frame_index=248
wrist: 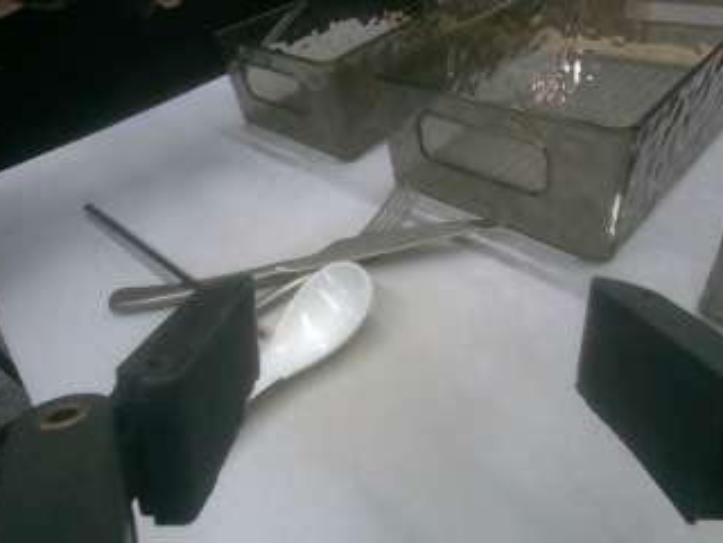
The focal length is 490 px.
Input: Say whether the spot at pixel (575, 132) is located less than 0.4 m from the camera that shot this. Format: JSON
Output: {"estimate": true}
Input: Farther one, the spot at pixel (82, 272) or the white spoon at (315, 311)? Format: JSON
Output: {"estimate": "spot at pixel (82, 272)"}
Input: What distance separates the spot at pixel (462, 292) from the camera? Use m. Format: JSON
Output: {"estimate_m": 0.254}
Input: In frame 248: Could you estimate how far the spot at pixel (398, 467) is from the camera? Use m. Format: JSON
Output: {"estimate_m": 0.192}
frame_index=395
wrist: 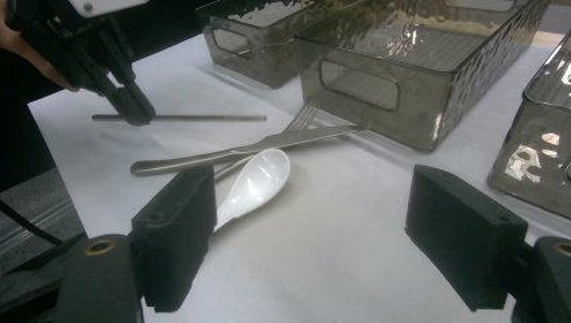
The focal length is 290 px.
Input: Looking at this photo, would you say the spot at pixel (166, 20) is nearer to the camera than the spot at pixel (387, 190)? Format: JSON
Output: {"estimate": false}
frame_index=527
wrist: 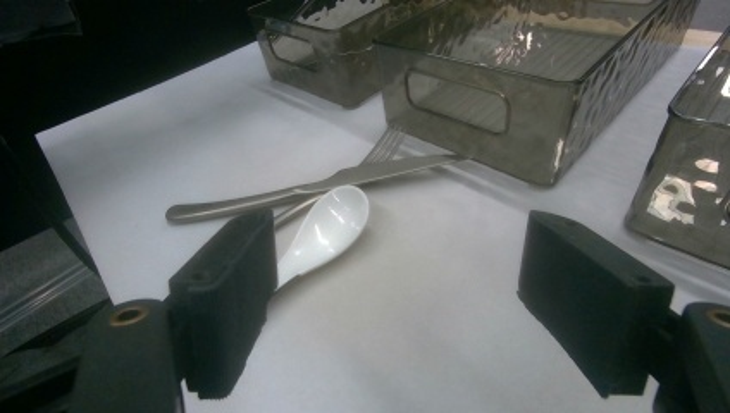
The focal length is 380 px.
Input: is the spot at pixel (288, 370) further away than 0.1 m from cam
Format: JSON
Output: {"estimate": true}
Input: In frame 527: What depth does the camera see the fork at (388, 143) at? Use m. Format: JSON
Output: {"estimate_m": 0.313}
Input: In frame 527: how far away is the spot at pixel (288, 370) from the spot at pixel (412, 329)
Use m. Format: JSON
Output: {"estimate_m": 0.066}
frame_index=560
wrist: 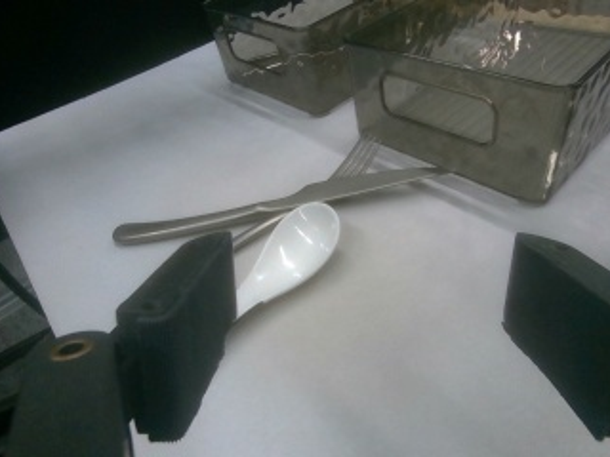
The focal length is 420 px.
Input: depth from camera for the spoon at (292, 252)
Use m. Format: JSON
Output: {"estimate_m": 0.240}
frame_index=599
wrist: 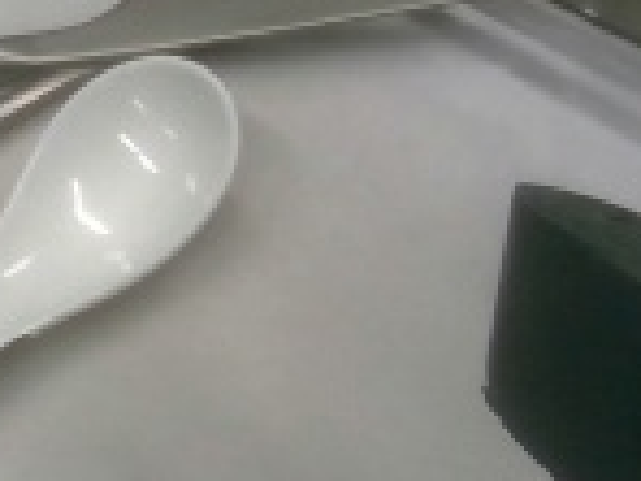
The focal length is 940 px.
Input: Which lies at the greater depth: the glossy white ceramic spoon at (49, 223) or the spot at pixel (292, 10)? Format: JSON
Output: {"estimate": "spot at pixel (292, 10)"}
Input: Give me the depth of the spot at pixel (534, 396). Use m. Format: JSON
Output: {"estimate_m": 0.102}
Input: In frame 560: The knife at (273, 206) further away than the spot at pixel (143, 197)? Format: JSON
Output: {"estimate": false}
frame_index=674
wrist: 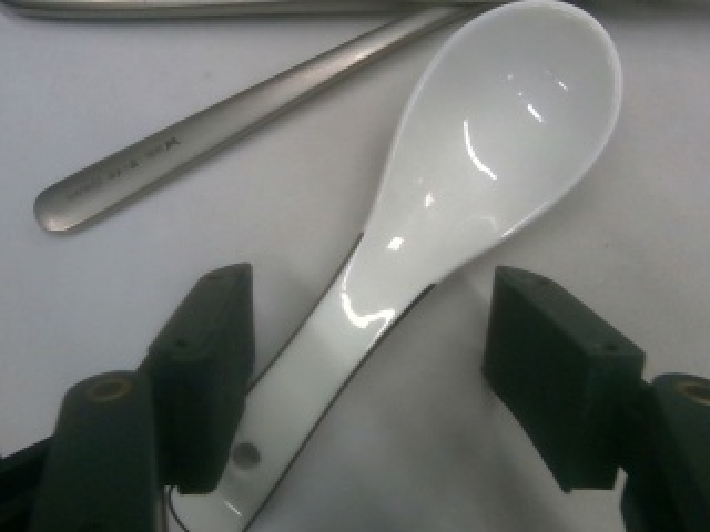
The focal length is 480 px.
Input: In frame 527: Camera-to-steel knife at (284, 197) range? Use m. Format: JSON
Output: {"estimate_m": 0.276}
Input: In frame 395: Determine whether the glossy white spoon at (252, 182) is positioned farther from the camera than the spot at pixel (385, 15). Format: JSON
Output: {"estimate": false}
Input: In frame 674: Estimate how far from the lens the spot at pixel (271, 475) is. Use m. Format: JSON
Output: {"estimate_m": 0.098}
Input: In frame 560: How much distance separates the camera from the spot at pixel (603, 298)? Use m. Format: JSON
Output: {"estimate_m": 0.067}
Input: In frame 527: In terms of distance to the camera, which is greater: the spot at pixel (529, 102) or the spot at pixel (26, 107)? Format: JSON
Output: {"estimate": "spot at pixel (26, 107)"}
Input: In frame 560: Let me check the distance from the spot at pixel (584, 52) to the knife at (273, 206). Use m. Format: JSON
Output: {"estimate_m": 0.314}
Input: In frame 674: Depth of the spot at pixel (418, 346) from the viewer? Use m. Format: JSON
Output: {"estimate_m": 0.109}
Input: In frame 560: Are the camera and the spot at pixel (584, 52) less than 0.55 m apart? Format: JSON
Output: {"estimate": true}
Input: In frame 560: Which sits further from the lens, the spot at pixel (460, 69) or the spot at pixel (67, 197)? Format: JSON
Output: {"estimate": "spot at pixel (67, 197)"}
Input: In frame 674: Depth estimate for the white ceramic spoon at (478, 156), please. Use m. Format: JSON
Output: {"estimate_m": 0.112}
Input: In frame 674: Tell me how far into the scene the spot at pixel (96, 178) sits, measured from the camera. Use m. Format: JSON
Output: {"estimate_m": 0.114}
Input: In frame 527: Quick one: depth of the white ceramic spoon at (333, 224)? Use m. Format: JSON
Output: {"estimate_m": 0.242}
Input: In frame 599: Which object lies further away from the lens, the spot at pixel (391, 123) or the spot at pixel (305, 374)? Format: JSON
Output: {"estimate": "spot at pixel (391, 123)"}
